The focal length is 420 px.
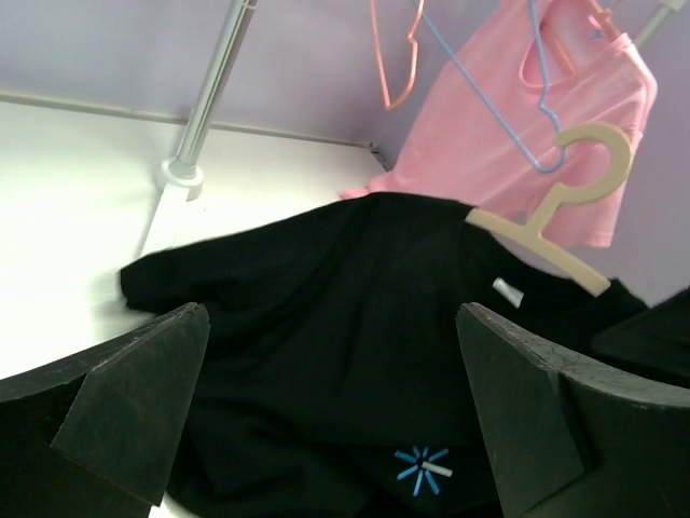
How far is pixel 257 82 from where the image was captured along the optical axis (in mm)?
724

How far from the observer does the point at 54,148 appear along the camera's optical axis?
510 mm

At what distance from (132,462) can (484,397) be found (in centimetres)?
9.5

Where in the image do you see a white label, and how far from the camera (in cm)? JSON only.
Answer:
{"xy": [507, 291], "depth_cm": 39.5}

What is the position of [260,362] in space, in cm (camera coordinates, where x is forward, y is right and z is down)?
(39.1, -8.1, 9.0)

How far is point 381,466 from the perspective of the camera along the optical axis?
1.210ft

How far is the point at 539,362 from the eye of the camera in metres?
0.090

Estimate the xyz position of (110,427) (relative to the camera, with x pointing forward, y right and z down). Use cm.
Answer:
(8.9, -5.1, 3.5)

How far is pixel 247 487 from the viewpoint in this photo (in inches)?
13.28

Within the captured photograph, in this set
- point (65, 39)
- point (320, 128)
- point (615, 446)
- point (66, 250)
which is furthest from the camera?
point (320, 128)

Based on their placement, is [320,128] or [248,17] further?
[320,128]

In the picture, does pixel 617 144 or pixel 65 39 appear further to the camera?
pixel 65 39

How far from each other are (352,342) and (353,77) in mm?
603

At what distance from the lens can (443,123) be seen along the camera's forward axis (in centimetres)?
71.4

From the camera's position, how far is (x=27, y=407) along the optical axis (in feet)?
0.220

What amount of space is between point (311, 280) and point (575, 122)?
1.257 feet

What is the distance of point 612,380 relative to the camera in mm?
78

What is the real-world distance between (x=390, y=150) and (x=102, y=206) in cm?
63.7

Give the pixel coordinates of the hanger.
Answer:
(538, 246)
